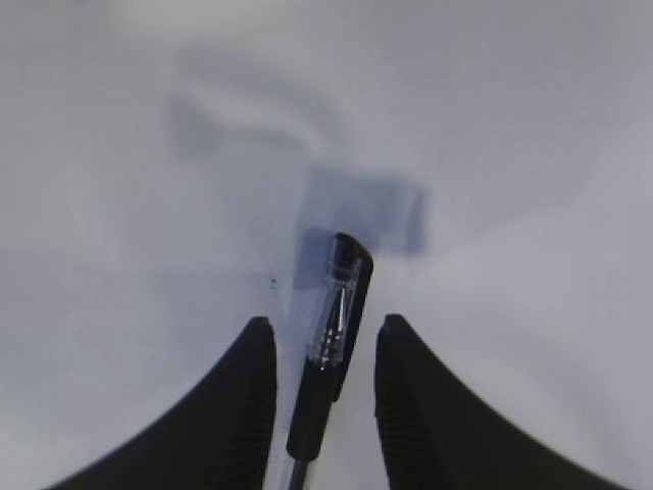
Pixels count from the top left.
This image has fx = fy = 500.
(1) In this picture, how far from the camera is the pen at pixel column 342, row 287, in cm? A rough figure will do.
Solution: 13 centimetres
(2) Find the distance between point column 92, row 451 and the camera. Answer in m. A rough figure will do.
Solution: 0.15 metres
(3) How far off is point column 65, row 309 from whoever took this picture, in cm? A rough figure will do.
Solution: 14 centimetres
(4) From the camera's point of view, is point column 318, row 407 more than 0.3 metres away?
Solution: no
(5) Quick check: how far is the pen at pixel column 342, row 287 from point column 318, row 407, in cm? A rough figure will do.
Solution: 4 centimetres
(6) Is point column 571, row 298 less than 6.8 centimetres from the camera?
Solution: no
